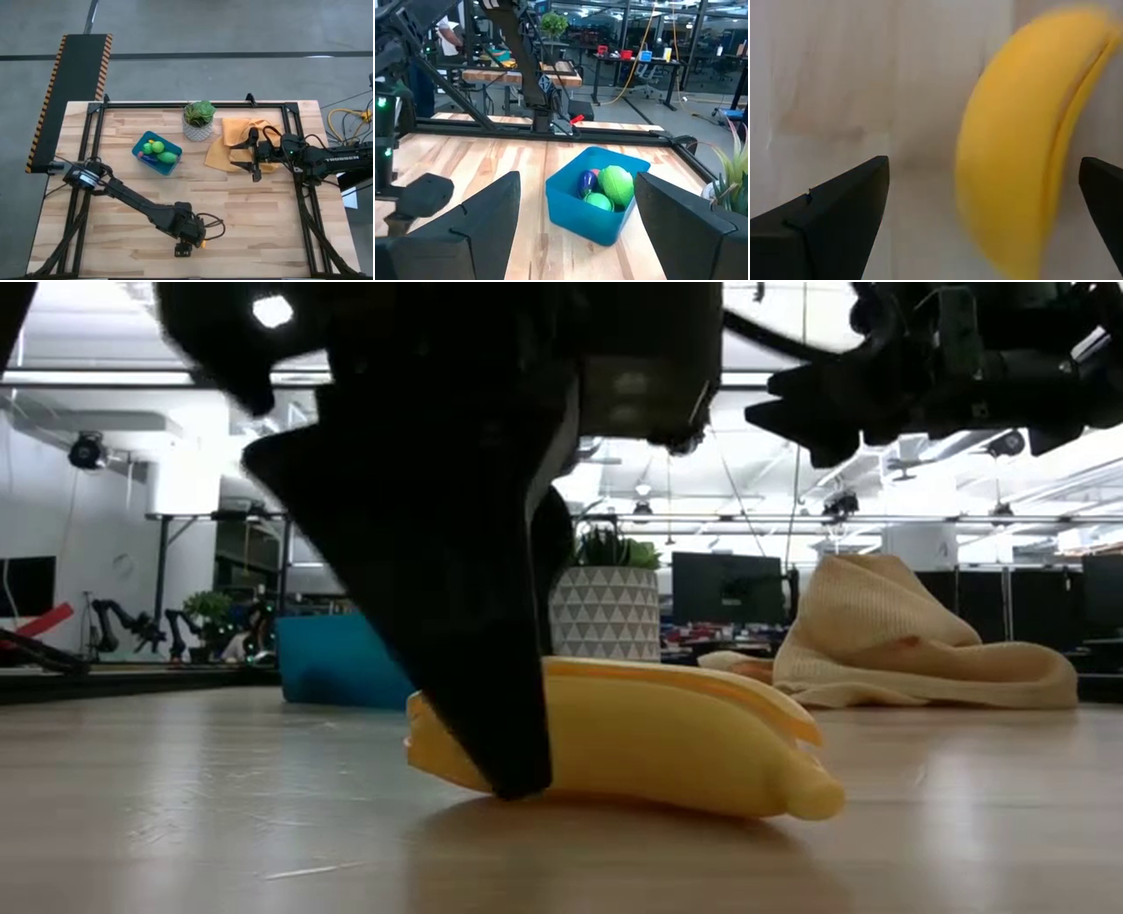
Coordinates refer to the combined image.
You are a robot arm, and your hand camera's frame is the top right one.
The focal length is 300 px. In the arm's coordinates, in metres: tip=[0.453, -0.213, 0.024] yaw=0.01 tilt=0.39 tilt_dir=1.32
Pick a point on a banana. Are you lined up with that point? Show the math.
Banana: at (1031, 133)
Where the gripper would land: (986, 168)
Error right in the image ≈ 0.015 m
Error up in the image ≈ 0.013 m
Image right, in the arm's axes = (cos(yaw), sin(yaw)) = (cos(0.01), sin(0.01)) = (1.000, 0.010)
Image up, in the arm's axes = (-sin(yaw), cos(yaw)) = (-0.010, 1.000)
Move = error right × image right + error up × image up = 0.015 × (1.000, 0.010) + 0.013 × (-0.010, 1.000) = (0.015, 0.013) m
Target = tip + move = (0.453, -0.213) + (0.015, 0.013) = (0.468, -0.200) m
Distance to move = √(0.015² + 0.013²) = 0.01985 m
Lined up (within 0.02 m)? 0.01985 < 0.02, so yes
